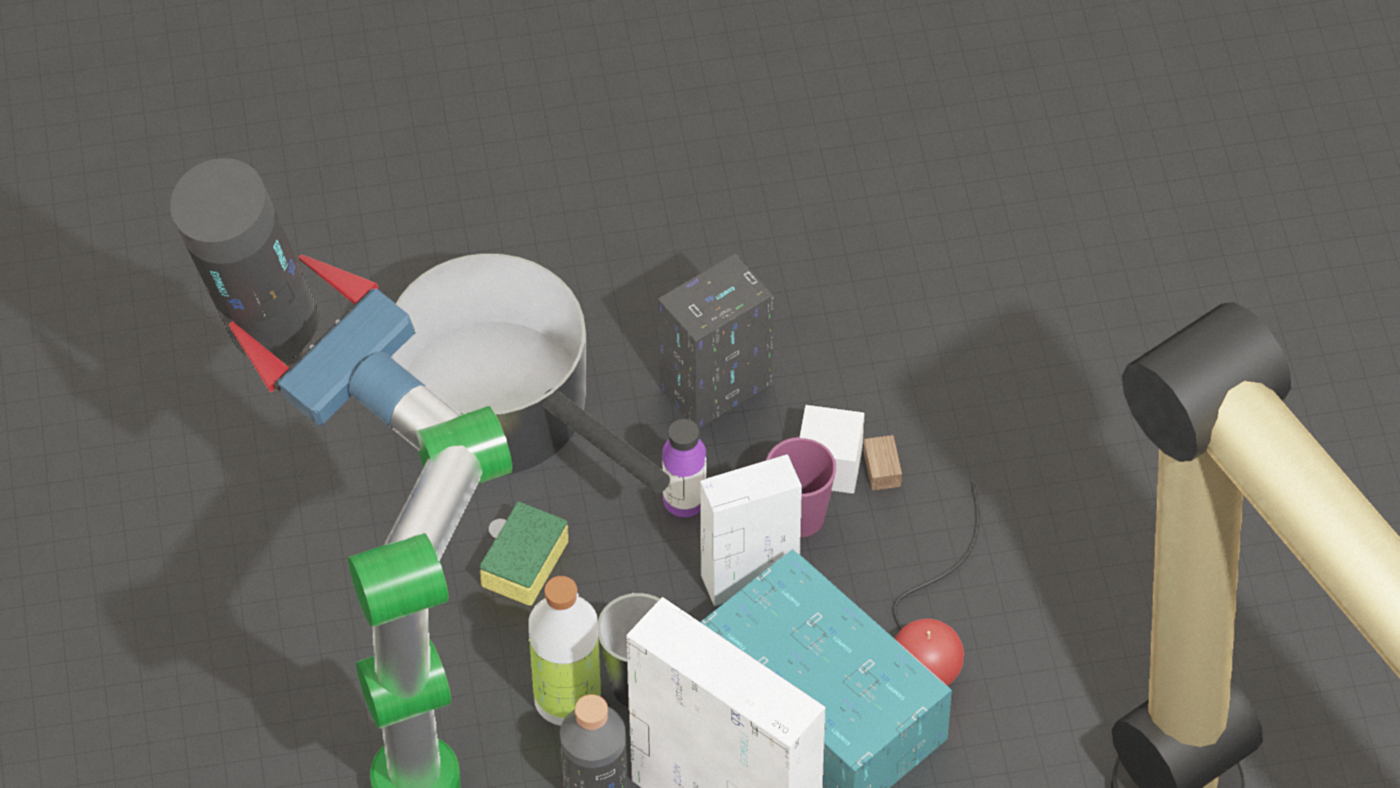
1. depth of the block at (838, 439)
A rough figure will do. Write numbers in words.
four hundred eighteen centimetres
2. depth of the bottle at (563, 650)
A rough figure will do. Write numbers in words.
three hundred ninety-five centimetres
3. depth of the sponge at (524, 553)
A rough figure will do. Write numbers in words.
four hundred thirteen centimetres
